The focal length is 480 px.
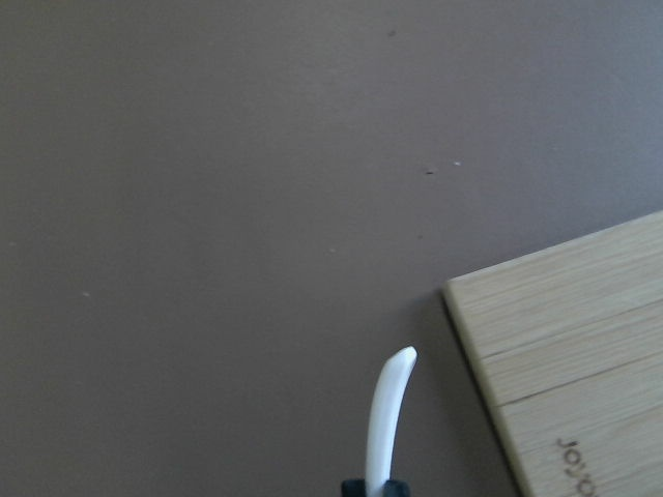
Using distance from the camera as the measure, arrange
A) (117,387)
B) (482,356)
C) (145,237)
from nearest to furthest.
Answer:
(482,356)
(117,387)
(145,237)

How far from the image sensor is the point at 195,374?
255 mm

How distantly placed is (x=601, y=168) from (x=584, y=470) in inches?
6.25

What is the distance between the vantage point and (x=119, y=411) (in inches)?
9.94

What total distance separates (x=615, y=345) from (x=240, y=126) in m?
0.233

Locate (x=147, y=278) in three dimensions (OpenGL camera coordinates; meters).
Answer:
(-0.104, -0.017, -0.270)

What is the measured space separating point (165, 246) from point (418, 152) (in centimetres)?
15.5

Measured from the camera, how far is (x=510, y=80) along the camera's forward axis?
0.285 metres

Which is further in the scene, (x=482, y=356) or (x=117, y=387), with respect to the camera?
(x=117, y=387)

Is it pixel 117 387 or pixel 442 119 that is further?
pixel 442 119

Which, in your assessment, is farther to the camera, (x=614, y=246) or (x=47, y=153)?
(x=47, y=153)

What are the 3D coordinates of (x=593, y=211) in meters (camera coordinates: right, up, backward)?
(0.143, 0.019, -0.262)

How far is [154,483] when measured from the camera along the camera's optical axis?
24.3 cm

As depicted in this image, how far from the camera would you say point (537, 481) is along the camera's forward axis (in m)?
0.215

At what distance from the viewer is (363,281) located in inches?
10.31

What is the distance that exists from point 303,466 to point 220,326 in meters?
0.084

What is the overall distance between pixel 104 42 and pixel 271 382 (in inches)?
9.58

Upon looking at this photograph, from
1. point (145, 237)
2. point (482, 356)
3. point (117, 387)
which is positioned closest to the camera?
point (482, 356)

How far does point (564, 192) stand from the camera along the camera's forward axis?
0.266 metres

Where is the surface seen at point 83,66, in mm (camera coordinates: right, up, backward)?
(-161, 116, -308)

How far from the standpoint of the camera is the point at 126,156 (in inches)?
11.40

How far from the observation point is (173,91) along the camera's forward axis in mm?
299

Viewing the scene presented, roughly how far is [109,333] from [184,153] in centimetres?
11.2
